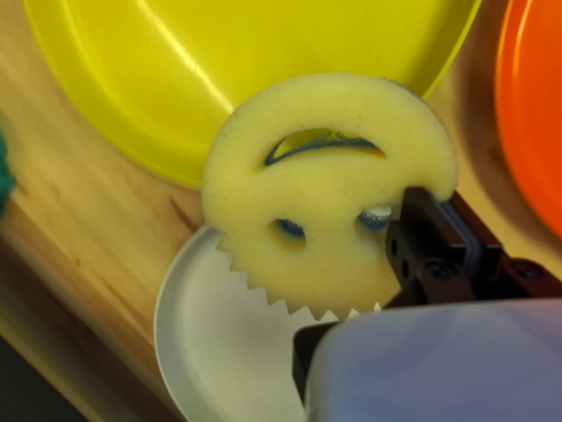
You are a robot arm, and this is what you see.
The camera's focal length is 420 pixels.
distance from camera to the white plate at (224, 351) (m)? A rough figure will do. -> 0.32
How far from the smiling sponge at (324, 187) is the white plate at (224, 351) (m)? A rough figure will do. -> 0.21
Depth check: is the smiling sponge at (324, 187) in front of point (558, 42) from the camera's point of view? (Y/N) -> Y
